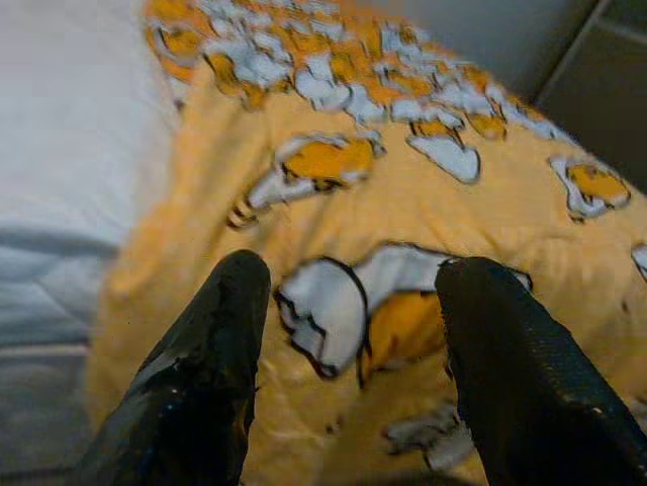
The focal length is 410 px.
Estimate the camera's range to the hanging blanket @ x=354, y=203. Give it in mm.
Estimated at 424 millimetres.

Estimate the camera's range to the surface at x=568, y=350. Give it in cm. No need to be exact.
That's 6 centimetres.

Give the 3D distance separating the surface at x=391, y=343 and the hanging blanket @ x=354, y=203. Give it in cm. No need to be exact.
I get 15 centimetres.

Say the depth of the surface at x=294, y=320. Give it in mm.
It's roughly 371 millimetres from the lens.

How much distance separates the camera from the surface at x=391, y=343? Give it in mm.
Roughly 403 millimetres.

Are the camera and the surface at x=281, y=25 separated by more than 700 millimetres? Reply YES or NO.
YES

